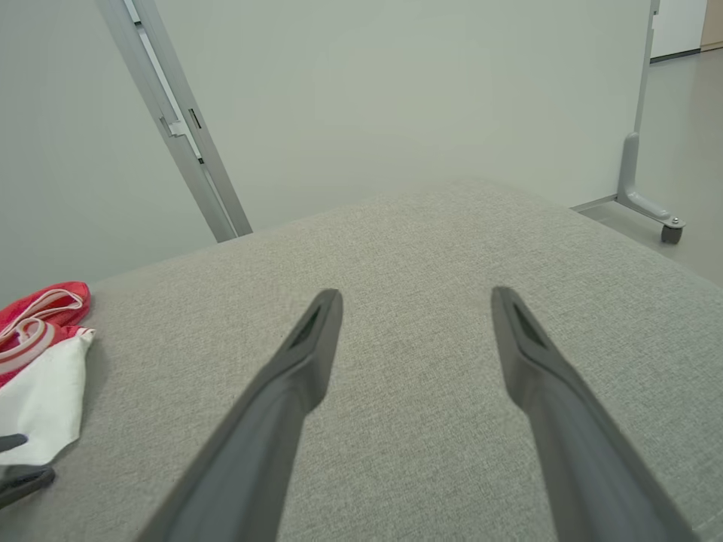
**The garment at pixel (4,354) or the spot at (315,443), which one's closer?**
The spot at (315,443)

